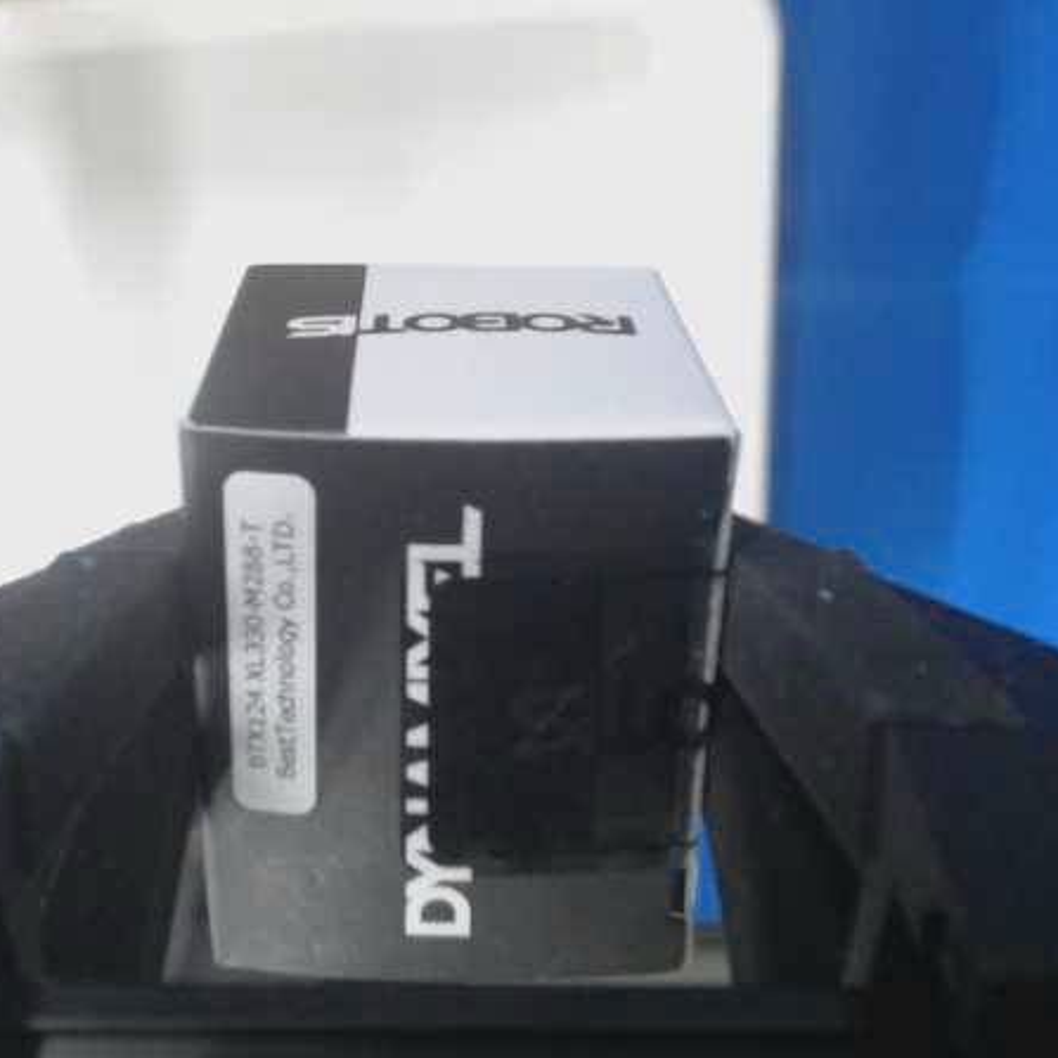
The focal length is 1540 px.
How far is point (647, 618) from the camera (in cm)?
13.5
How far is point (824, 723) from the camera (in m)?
0.101
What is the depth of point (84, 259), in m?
0.431
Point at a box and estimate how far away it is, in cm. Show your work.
Position in the image: (460, 472)
Endpoints: (197, 621), (718, 626)
Size in the image = √((718 - 197)² + (626 - 621)²) = 521 px
Real size ≈ 4.5 cm
Distance from the camera = focal length · real size / size in the image = 1540 · 4.5 / 521 = 13.3 cm
